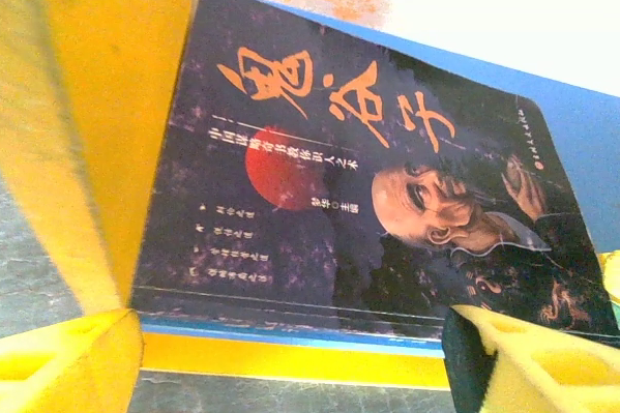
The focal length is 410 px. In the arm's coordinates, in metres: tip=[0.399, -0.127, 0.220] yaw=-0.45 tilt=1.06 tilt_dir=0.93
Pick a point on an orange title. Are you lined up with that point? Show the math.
Orange title: pixel (361, 107)
Where the gripper would land if lowered vertically: (191, 399)
Offset right in the image ≈ 0.050 m
Offset up in the image ≈ 0.117 m
Image right, in the arm's axes = (cos(yaw), sin(yaw)) = (cos(-0.45), sin(-0.45)) = (0.900, -0.435)
Image up, in the arm's axes = (-sin(yaw), cos(yaw)) = (0.435, 0.900)
Move = offset right × image right + offset up × image up = 0.050 × (0.900, -0.435) + 0.117 × (0.435, 0.900) = (0.096, 0.084) m
New position = tip + move = (0.399, -0.127) + (0.096, 0.084) = (0.495, -0.043) m
Length of the move = √(0.096² + 0.084²) = 0.128 m
Lined up (within 0.02 m)? 0.128 ≥ 0.02, so no
